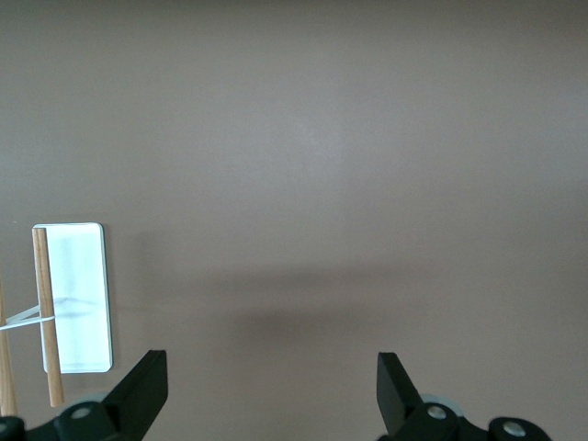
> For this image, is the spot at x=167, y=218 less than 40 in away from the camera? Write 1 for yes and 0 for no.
1
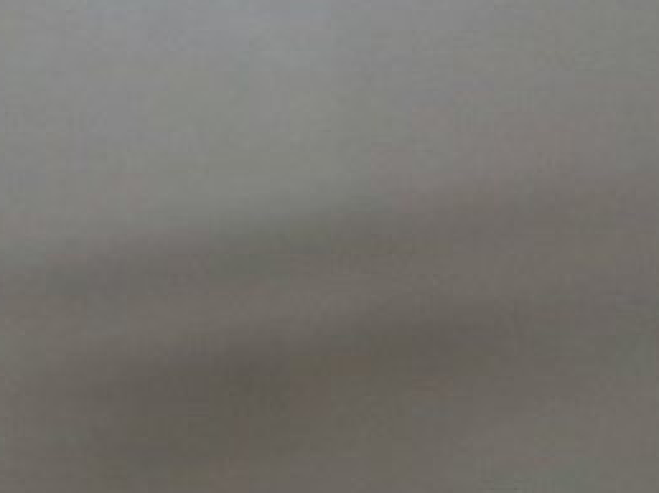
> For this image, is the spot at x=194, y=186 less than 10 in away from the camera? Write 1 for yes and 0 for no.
0
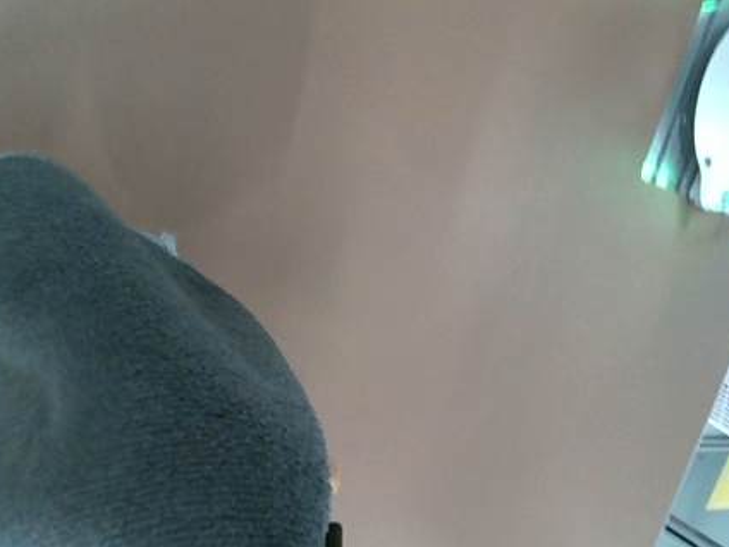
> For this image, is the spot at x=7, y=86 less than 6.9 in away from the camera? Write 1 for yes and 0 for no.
0
